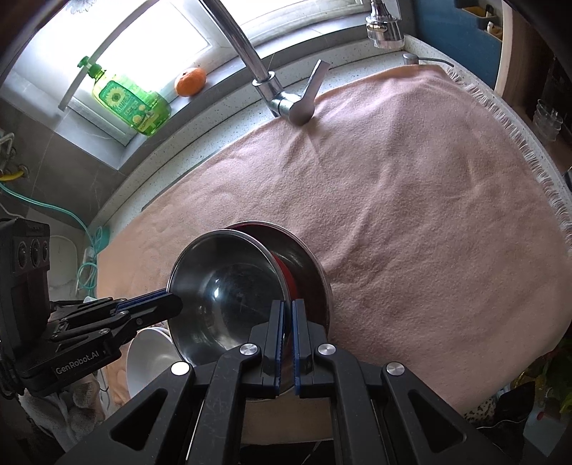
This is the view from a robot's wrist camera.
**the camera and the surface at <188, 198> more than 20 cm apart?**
yes

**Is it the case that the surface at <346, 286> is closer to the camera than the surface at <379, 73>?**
yes

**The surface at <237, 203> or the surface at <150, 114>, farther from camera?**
the surface at <150, 114>

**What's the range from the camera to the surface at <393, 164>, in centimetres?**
21.1 cm

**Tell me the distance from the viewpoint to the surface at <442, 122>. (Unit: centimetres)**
19.6 cm

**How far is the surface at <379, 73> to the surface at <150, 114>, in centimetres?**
45.6 cm

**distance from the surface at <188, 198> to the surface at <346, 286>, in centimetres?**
27.7 cm

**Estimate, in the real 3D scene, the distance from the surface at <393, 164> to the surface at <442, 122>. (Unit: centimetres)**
10.8 cm

